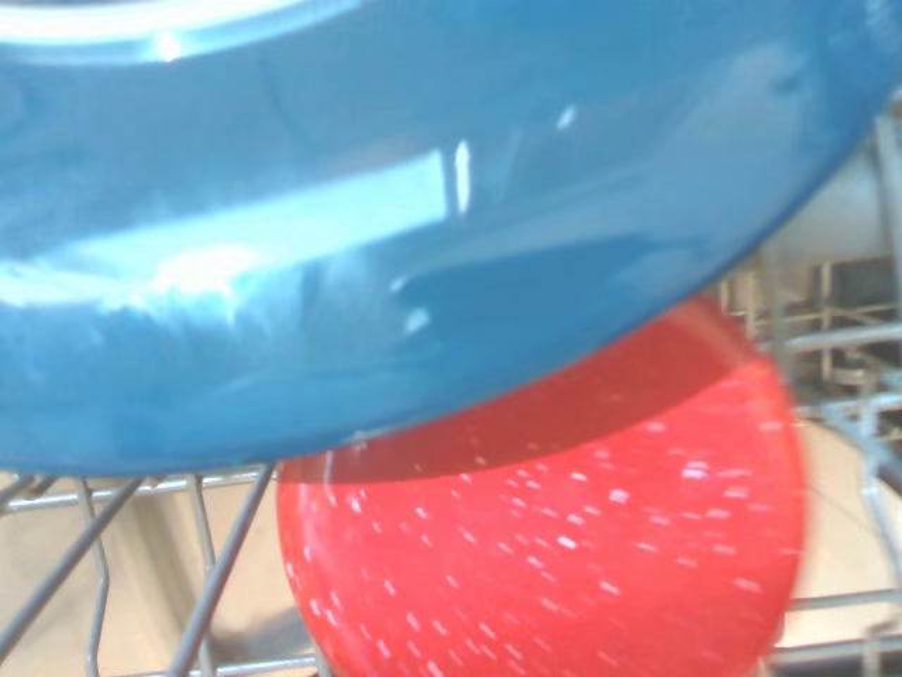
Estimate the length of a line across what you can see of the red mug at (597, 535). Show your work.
Real size: about 8.0 cm
Edges: (320, 647), (802, 453)
Apparent size = sqrt((802 - 320)^2 + (647 - 453)^2) = 520 px
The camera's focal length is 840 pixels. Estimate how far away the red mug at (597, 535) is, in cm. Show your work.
Distance from the camera = focal length * real size / apparent size = 840 * 8.0 / 520 = 12.9 cm
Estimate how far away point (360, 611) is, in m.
0.127
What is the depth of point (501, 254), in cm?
9.3
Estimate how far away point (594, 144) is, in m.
0.097
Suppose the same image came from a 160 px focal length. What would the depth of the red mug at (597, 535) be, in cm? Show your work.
Distance from the camera = focal length * real size / apparent size = 160 * 8.0 / 520 = 2.5 cm
